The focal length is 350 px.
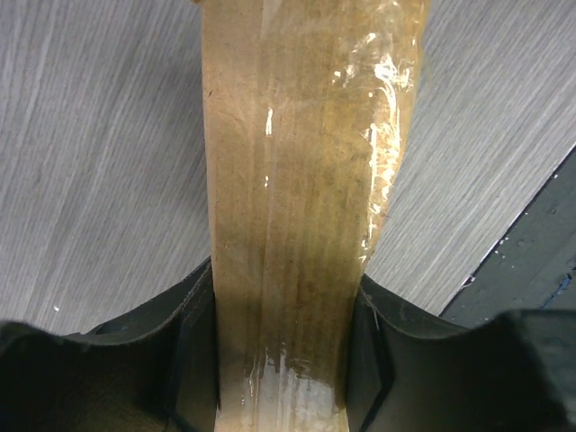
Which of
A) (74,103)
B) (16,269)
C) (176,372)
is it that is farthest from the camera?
(16,269)

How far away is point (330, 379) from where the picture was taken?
0.348ft

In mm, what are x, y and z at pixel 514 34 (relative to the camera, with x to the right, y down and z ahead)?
(112, -91, 174)

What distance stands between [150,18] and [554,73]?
20.3 centimetres

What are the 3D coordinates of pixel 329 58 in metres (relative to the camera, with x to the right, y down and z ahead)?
(0.009, -0.034, 0.076)

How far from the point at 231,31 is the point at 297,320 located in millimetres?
75

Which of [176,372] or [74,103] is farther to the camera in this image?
[74,103]

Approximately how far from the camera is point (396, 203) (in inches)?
7.90

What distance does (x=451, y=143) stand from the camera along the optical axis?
0.627ft

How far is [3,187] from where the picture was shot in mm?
174

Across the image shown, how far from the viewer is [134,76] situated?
0.163 metres

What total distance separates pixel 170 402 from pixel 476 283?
0.214 metres

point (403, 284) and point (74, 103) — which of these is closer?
point (74, 103)

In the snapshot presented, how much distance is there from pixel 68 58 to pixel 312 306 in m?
0.155

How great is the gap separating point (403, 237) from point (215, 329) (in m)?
0.140

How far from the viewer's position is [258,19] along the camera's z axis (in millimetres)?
75

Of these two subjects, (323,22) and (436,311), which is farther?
(436,311)

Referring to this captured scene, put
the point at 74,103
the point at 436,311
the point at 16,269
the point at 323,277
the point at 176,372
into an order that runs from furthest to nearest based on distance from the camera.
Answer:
the point at 436,311 > the point at 16,269 > the point at 74,103 > the point at 323,277 > the point at 176,372

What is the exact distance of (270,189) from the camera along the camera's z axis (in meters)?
0.088

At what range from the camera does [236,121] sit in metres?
0.082

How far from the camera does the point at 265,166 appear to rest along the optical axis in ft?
0.281

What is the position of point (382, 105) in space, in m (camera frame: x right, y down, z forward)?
(0.021, -0.025, 0.080)

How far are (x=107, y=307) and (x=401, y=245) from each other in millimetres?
177
